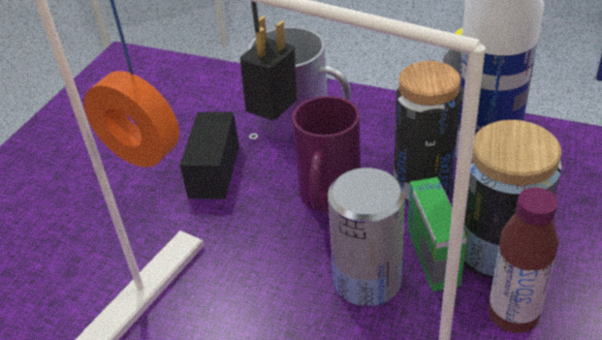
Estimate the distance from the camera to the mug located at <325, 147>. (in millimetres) ~705 millimeters
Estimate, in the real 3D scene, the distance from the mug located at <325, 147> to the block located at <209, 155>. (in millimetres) ~141 millimeters
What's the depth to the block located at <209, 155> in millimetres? ~774 millimeters
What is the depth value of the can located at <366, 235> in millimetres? ~600 millimeters
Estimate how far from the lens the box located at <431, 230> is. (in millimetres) ~642 millimeters
